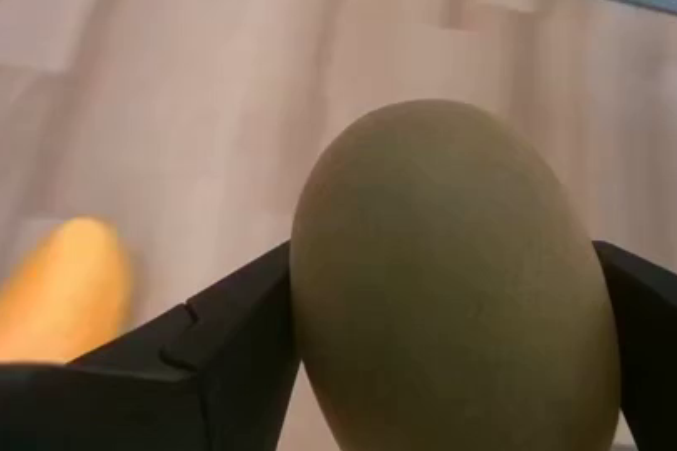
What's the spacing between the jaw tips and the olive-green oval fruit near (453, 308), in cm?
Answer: About 2.9 cm
